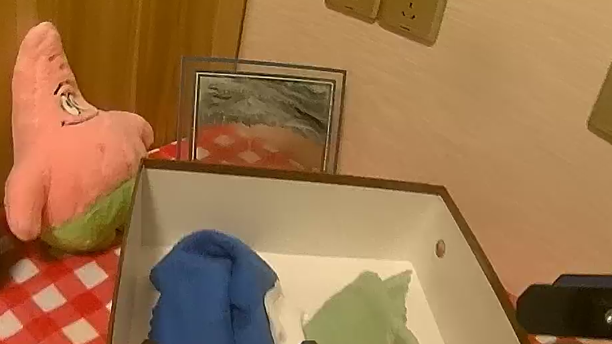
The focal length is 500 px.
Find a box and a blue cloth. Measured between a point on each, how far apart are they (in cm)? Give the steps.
Box: at (321, 229), depth ≈ 56.4 cm
Blue cloth: at (213, 284), depth ≈ 43.1 cm
Difference in the image plane ≈ 12.7 cm
Depth difference = 56.4 - 43.1 = 13.3 cm
Total distance = √(difference in the image plane² + depth difference²) = √(12.7² + 13.3²) = 18.4 cm
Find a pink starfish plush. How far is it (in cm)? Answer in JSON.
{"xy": [79, 156], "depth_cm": 47.8}
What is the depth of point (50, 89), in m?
0.489
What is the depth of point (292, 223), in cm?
55.6
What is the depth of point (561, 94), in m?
0.459
